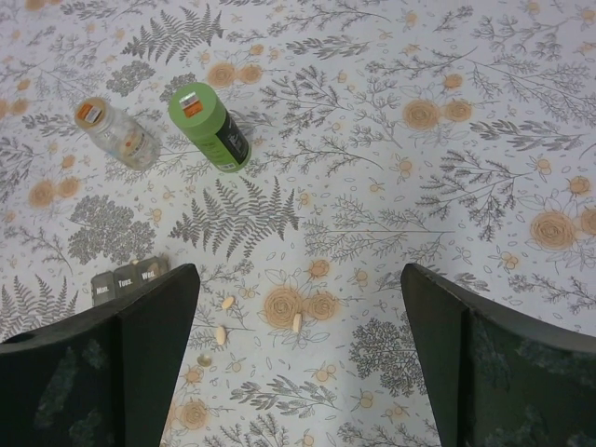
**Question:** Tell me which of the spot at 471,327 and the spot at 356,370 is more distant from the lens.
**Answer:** The spot at 356,370 is further.

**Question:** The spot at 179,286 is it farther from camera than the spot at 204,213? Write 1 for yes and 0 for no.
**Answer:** 0

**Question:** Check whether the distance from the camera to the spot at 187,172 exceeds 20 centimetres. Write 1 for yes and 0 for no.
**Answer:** 1

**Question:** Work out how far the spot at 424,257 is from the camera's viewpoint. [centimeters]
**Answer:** Around 37.2 centimetres.

